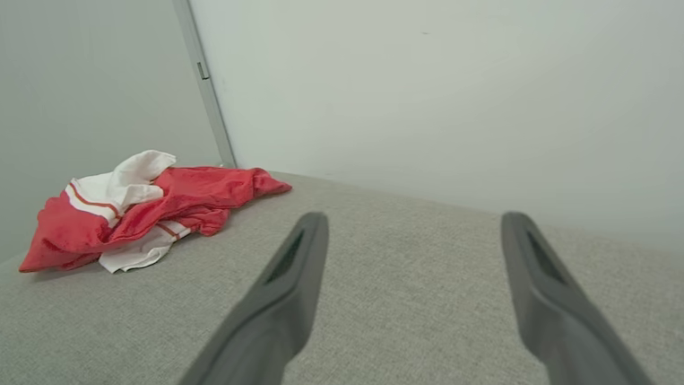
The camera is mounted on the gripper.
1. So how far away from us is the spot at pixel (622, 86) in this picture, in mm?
466 mm
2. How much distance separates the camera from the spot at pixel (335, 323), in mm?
306 mm
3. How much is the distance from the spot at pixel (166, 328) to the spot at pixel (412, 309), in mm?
181 mm
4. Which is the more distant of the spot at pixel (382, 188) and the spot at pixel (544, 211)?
the spot at pixel (382, 188)
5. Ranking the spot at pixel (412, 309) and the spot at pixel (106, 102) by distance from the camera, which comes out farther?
the spot at pixel (106, 102)
